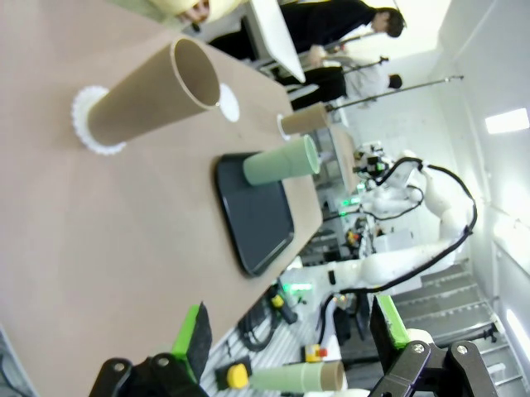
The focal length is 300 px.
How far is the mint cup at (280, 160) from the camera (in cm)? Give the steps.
True size ≈ 17.4 cm
Endpoints: (243, 168), (317, 153)
Apparent size = sqrt((317 - 243)^2 + (168 - 153)^2) = 76 px
Depth = focal length * true size / apparent size = 300 * 17.4 / 76 = 68.7 cm
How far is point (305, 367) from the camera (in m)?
0.718
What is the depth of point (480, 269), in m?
3.970
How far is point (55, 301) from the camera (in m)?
0.241
